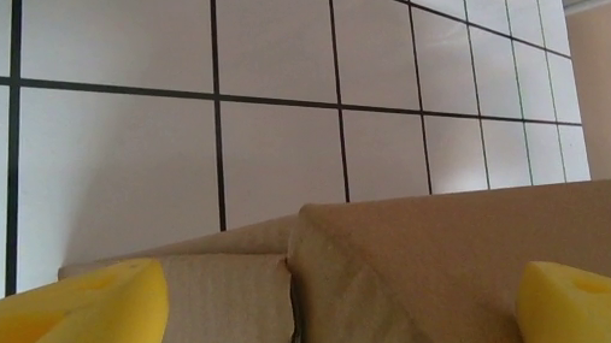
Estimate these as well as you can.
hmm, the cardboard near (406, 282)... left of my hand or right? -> right
